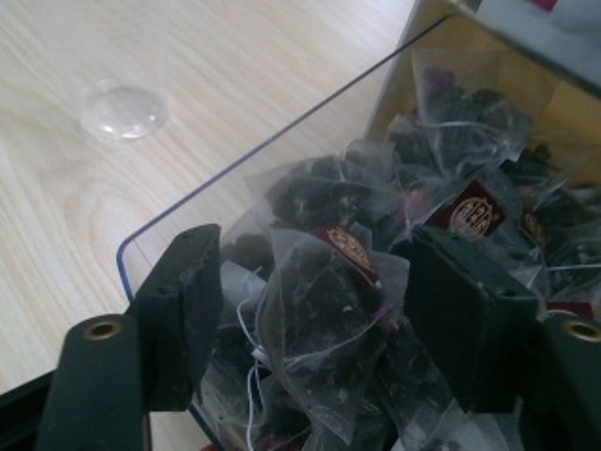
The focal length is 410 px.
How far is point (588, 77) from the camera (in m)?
0.107
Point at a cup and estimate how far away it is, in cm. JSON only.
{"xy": [104, 36], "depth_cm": 26.5}
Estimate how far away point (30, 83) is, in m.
0.234
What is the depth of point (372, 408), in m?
0.106
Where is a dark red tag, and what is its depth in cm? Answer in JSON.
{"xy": [472, 217], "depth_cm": 13.5}
